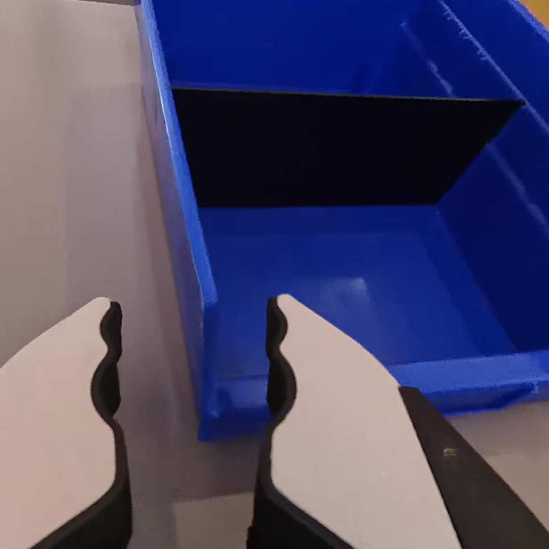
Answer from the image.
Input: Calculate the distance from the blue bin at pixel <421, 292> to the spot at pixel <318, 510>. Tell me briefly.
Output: About 0.235 m, straight-line.
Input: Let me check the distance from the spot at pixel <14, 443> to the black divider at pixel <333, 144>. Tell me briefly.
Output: About 0.233 m, straight-line.
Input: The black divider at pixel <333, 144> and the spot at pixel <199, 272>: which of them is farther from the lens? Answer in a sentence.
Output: The black divider at pixel <333, 144> is farther.
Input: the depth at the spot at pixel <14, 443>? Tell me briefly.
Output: Approximately 0.069 m.
